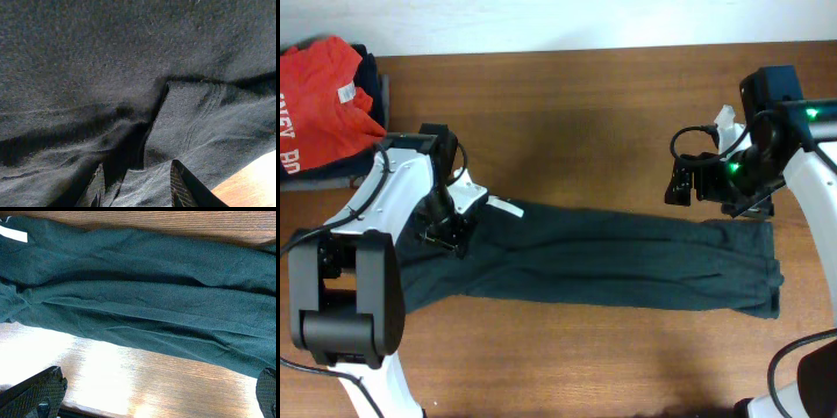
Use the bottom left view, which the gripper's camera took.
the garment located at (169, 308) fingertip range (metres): 0.184
